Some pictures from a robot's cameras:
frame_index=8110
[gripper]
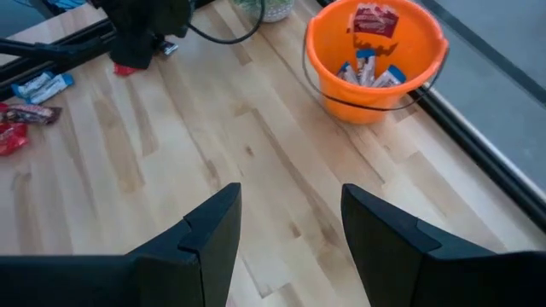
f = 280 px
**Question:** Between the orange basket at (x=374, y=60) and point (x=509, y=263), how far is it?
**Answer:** 439 mm

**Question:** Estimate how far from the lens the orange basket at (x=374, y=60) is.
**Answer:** 432 mm or so.

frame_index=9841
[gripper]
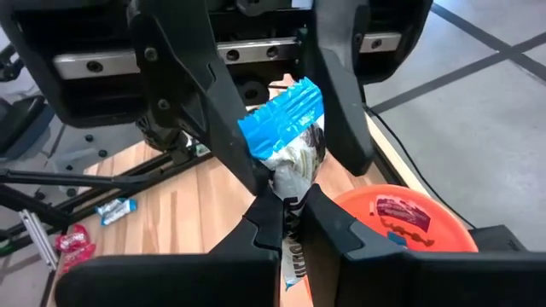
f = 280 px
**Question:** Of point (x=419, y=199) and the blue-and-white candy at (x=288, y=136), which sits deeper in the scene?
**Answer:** Point (x=419, y=199).

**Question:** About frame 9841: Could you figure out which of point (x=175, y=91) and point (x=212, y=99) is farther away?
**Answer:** point (x=175, y=91)

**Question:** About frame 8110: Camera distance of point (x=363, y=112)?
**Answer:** I'd estimate 382 mm.

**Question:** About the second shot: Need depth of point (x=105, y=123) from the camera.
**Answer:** Estimated at 136 mm.

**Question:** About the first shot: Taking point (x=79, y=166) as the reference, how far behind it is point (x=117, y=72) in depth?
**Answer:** Around 75 mm, I think.

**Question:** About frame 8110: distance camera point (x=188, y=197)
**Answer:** Looks like 429 mm.

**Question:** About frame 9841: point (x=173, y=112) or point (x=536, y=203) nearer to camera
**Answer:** Should be point (x=173, y=112).

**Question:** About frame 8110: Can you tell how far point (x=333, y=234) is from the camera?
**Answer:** It's 384 mm away.

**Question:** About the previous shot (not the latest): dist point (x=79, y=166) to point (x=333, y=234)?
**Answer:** ~436 mm

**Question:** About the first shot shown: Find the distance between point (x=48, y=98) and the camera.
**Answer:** Looks like 538 mm.

